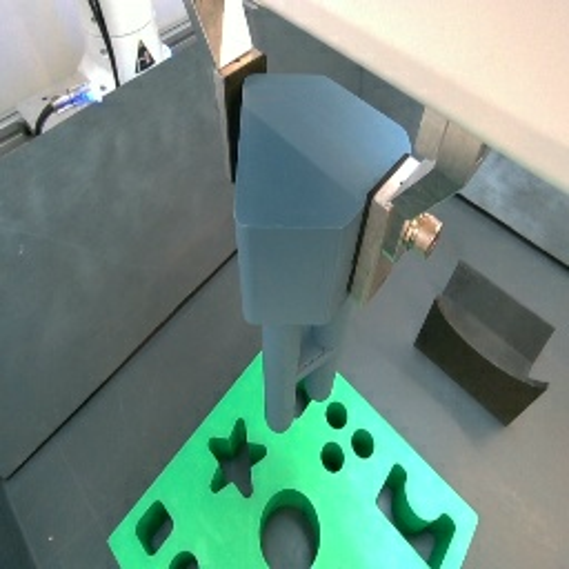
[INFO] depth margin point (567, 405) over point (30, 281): 0.071 metres
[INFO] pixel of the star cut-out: (238, 461)
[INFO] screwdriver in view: no
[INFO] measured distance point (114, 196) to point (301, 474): 0.289 metres
